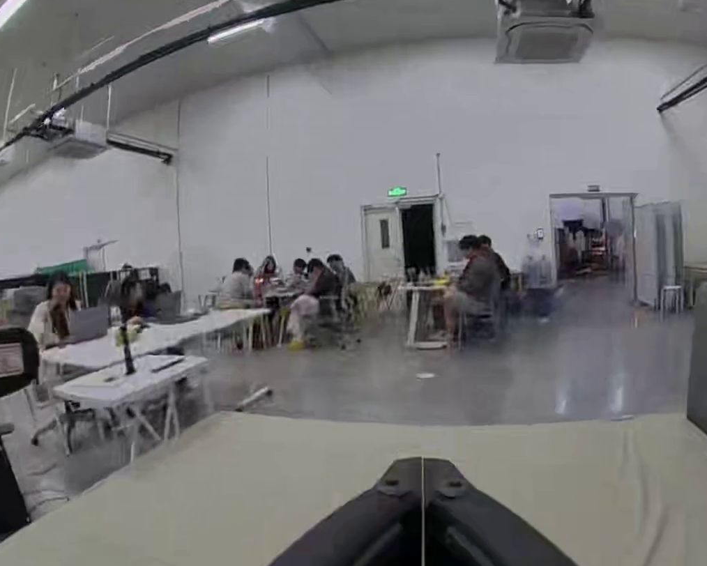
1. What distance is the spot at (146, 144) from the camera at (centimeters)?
792.8cm
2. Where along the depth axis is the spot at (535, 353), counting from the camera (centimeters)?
384.1cm
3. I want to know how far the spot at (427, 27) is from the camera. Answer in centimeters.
613.3cm
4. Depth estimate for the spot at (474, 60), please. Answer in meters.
6.380m
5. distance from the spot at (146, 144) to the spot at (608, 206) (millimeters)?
9662mm
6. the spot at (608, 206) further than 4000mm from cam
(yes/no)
Yes
